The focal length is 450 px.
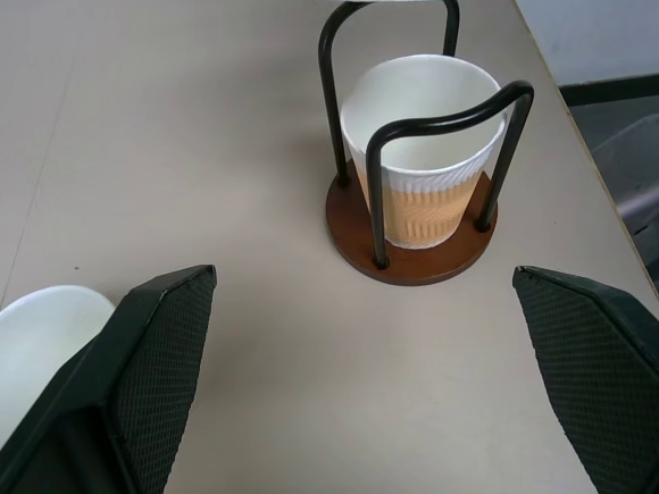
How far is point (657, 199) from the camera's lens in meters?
0.40

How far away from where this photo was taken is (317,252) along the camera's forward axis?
28.1 centimetres

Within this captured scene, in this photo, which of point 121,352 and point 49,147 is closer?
point 121,352

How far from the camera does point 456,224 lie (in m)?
0.25

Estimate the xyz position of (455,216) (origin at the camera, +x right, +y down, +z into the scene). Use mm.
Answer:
(65, -16, 235)

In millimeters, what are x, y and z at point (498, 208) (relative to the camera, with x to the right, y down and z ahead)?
(105, -24, 281)

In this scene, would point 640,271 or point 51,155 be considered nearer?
point 640,271

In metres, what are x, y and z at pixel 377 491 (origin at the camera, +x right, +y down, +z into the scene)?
(0.024, 0.120, 0.219)

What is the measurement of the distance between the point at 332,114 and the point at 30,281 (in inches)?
9.31

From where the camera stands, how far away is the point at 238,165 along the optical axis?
31.9 centimetres

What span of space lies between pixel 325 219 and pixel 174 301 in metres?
0.21

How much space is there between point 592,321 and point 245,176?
0.873 ft

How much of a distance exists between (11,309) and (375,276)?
0.19m

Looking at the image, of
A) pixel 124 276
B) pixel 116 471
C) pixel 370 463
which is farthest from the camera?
pixel 124 276

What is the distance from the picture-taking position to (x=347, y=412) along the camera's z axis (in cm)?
23.7

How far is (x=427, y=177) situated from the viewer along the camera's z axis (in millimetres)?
190

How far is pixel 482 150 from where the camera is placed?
7.37 inches

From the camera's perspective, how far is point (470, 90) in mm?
216

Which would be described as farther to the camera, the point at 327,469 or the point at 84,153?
the point at 84,153

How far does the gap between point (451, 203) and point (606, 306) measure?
0.483 feet

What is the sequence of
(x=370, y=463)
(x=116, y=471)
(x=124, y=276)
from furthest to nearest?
1. (x=124, y=276)
2. (x=370, y=463)
3. (x=116, y=471)

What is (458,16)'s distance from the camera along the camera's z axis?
207 millimetres
